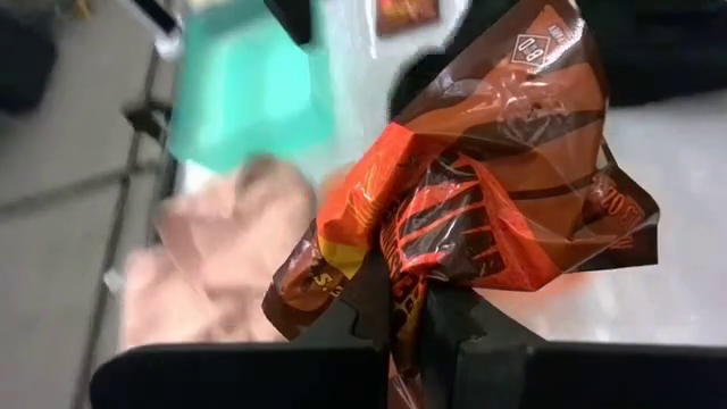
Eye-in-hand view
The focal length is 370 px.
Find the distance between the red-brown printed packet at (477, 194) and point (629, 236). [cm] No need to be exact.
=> 4 cm
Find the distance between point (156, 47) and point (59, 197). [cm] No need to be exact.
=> 111 cm
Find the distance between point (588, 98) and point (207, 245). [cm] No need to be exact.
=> 41 cm
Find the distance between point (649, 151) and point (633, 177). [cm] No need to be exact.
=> 3 cm
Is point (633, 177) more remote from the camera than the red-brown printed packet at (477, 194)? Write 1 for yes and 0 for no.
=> 1
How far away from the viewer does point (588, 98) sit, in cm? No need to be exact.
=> 8 cm
